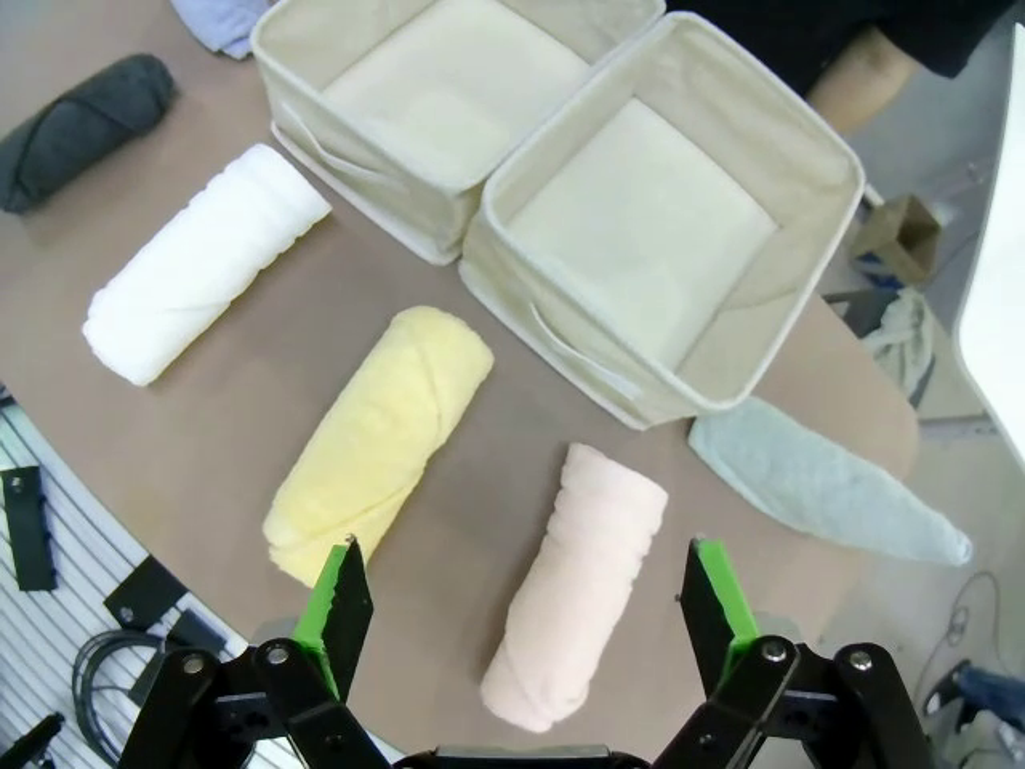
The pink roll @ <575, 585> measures 8.2 cm across.
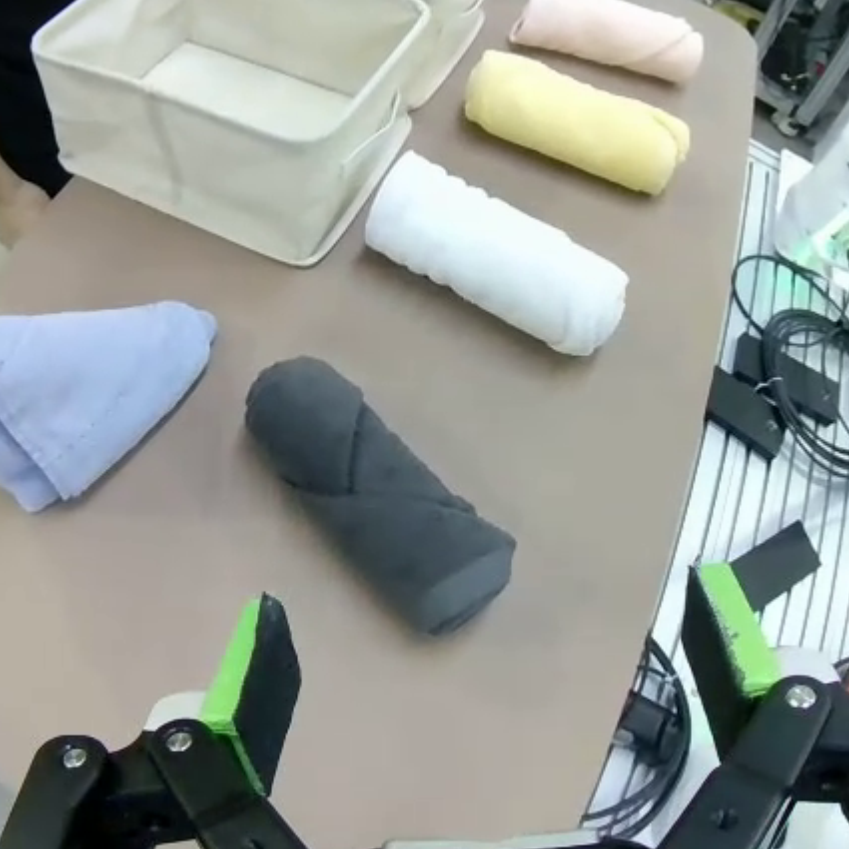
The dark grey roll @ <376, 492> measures 7.3 cm across.
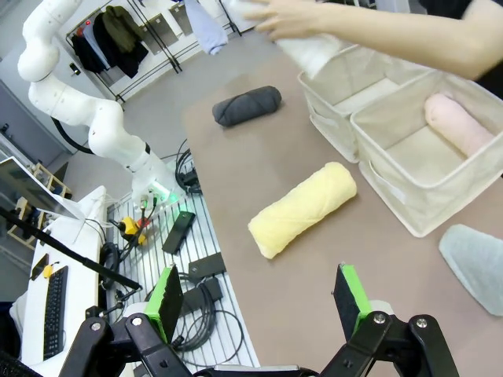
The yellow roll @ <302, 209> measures 7.6 cm across.
